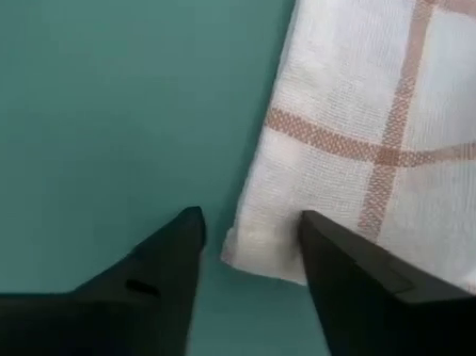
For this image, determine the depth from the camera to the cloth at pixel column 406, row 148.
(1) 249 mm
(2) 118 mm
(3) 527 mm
2
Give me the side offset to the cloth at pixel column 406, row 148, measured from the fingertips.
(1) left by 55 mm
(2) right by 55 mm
2
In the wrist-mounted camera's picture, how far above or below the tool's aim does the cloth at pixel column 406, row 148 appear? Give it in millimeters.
Up by 20 mm.
